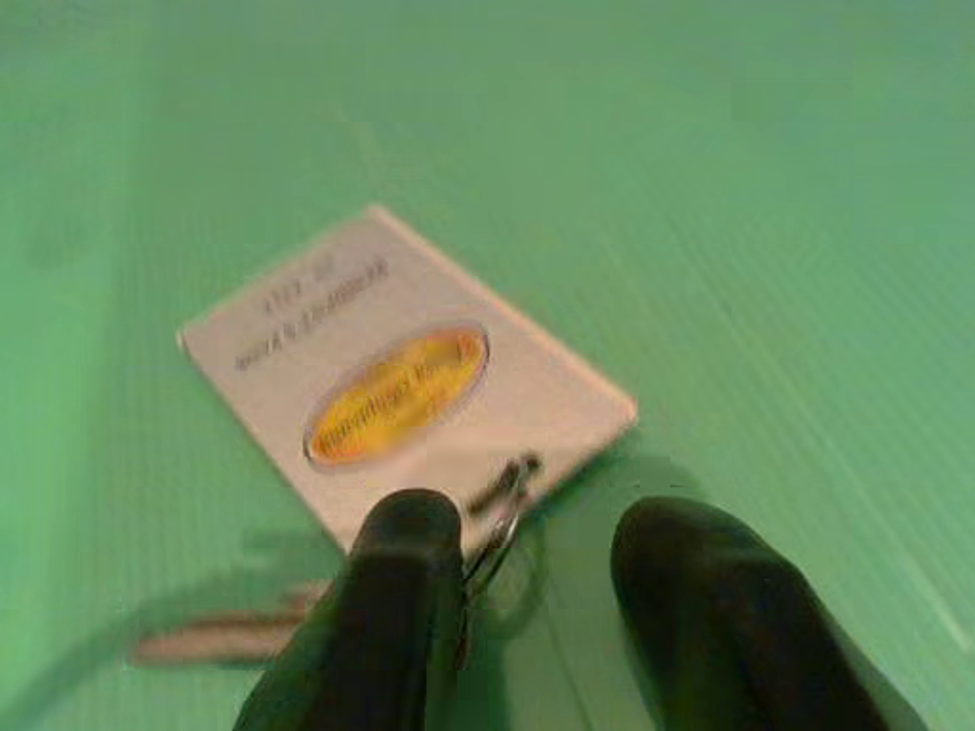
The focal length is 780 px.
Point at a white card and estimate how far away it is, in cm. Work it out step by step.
Pixel: (402, 372)
Edges: (283, 475), (503, 302)
Apparent size = √((503 - 283)² + (475 - 302)²) = 280 px
Real size ≈ 5.3 cm
Depth = focal length × real size / apparent size = 780 × 5.3 / 280 = 14.8 cm
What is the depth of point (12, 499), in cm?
16.3
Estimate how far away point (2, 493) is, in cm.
16.5
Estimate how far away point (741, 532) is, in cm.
8.5
